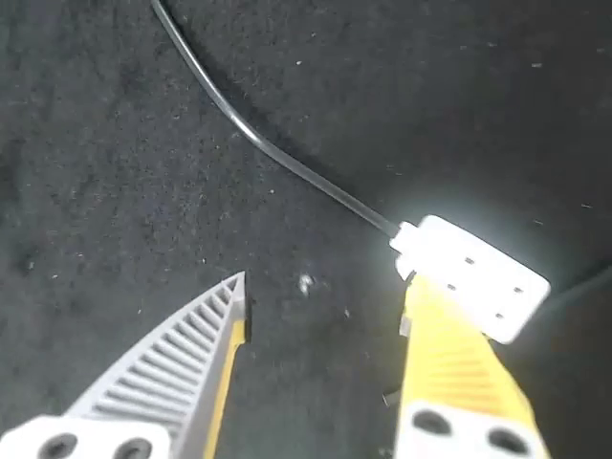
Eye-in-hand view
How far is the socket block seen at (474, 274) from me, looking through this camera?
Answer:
16.0 centimeters.
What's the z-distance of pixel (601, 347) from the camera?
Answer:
18.0 centimeters.
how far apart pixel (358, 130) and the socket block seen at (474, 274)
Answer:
6.9 centimeters.
